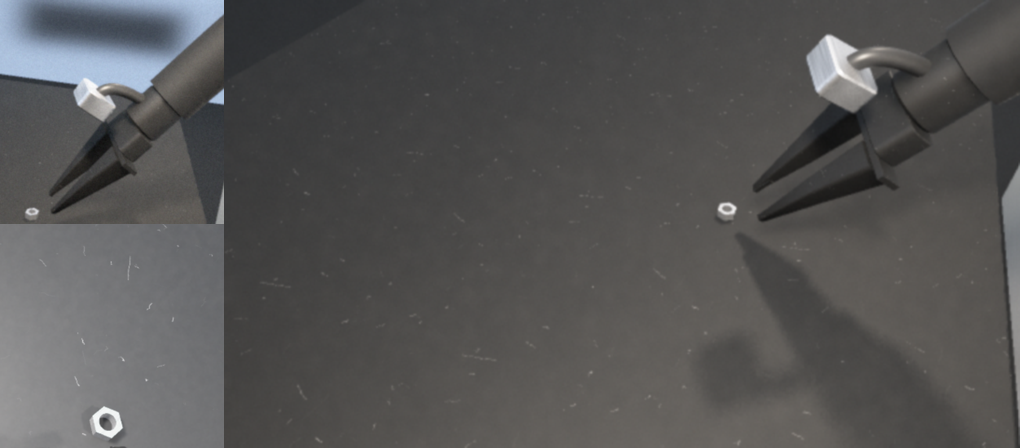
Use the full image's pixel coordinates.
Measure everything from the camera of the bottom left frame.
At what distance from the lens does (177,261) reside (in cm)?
28.3

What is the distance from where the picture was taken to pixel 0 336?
7.47 inches

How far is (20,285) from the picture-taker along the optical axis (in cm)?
21.7

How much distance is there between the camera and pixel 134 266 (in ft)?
0.866

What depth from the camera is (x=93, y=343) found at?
0.684 ft

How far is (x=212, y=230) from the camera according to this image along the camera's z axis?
327mm

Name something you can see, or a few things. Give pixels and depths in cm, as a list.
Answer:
- nut (112,419): 17.7 cm
